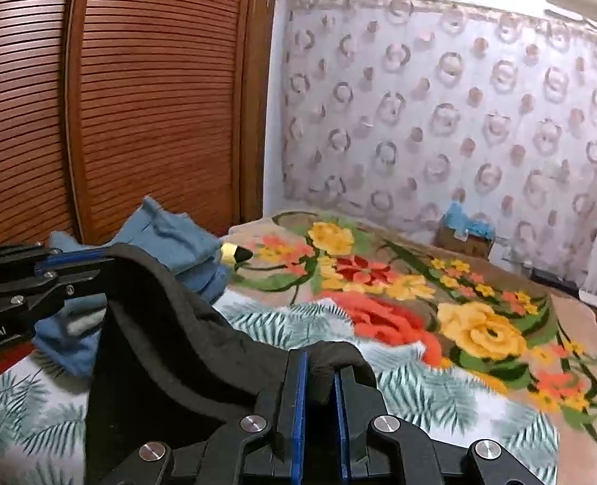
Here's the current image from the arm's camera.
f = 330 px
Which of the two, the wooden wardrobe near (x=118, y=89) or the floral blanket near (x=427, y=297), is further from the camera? The floral blanket.
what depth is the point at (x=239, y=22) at Close to 1.058 metres.
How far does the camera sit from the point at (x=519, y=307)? Around 0.983 metres.
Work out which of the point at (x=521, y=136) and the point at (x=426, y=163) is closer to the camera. Going with the point at (x=521, y=136).
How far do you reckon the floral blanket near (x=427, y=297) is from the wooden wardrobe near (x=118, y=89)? Around 1.148 metres.
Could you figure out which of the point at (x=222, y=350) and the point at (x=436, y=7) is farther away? The farther one is the point at (x=436, y=7).
